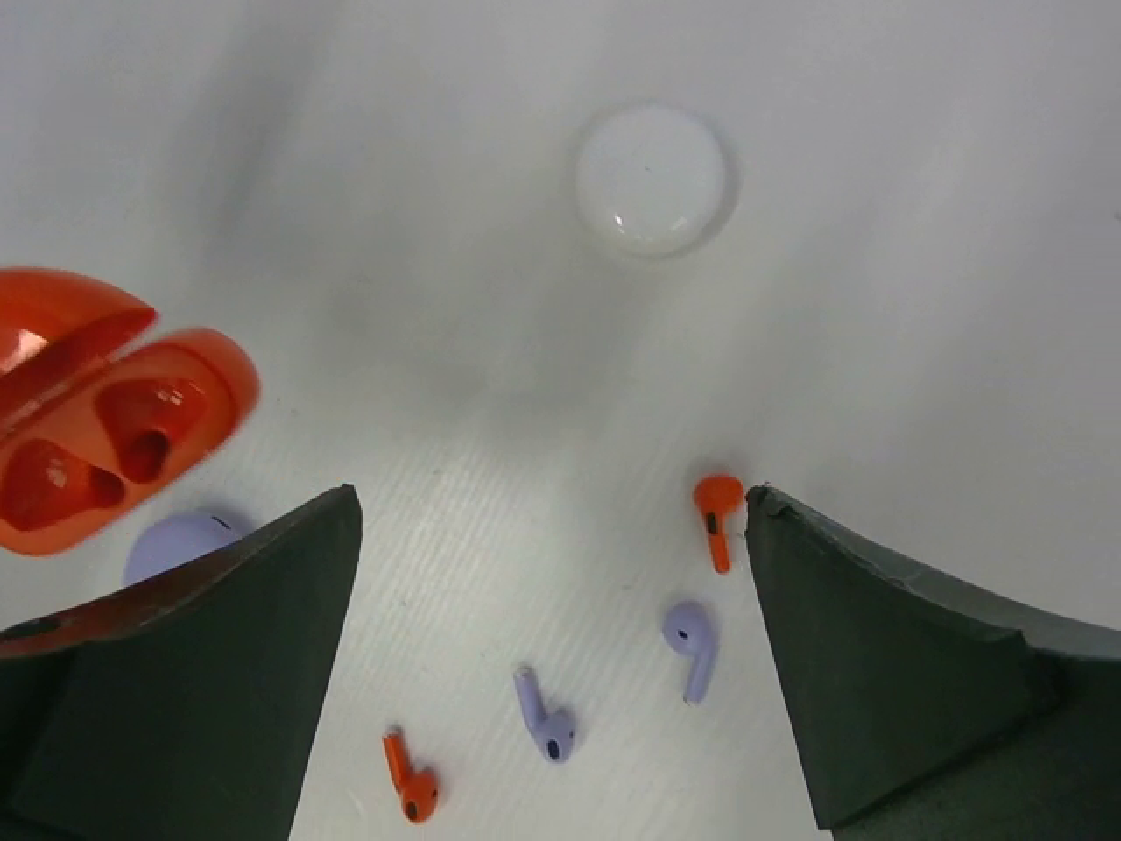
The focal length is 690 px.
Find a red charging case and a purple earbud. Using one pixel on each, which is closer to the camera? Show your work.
Red charging case: pixel (98, 430), depth ≈ 10.3 cm
Purple earbud: pixel (687, 629), depth ≈ 22.1 cm
Depths: 10.3 < 22.1
Closer: red charging case
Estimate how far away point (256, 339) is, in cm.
26.3
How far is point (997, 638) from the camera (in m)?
0.069
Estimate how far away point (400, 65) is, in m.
0.255
